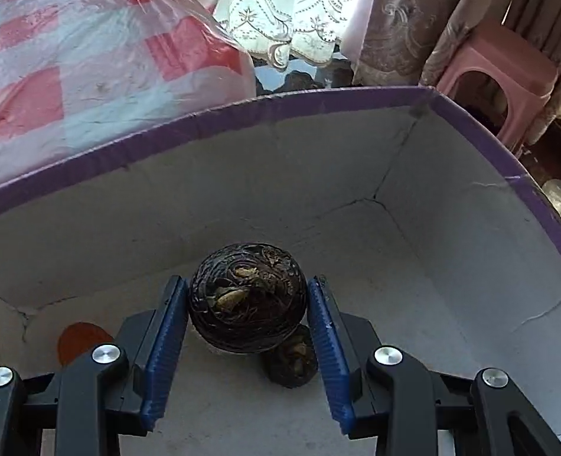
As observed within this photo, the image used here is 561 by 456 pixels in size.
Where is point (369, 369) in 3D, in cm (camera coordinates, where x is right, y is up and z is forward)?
(2.1, -3.3, 8.0)

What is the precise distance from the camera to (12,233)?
14.2 centimetres

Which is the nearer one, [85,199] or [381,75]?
[85,199]

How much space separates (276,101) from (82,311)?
181 mm

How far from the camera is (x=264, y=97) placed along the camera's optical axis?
0.556ft

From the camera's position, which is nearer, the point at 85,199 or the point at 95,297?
the point at 85,199

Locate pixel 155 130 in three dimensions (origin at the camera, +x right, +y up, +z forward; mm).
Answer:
(-56, 43, 152)

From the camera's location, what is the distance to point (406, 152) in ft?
0.778

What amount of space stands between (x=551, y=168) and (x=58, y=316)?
1680mm

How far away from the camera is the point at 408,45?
893mm

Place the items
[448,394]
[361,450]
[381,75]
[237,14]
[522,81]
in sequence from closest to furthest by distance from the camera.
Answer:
1. [448,394]
2. [361,450]
3. [522,81]
4. [237,14]
5. [381,75]

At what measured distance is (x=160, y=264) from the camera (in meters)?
0.230

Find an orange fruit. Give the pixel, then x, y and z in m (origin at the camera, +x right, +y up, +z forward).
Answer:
(80, 339), at (-0.113, -0.068, 0.181)

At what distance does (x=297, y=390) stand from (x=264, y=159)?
0.141 metres

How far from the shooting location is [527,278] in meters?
0.185

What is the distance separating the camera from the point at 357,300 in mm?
246

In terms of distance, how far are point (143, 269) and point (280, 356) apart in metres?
0.104

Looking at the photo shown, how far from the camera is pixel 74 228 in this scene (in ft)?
0.543

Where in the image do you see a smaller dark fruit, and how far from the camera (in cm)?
(293, 364), 19.8 cm
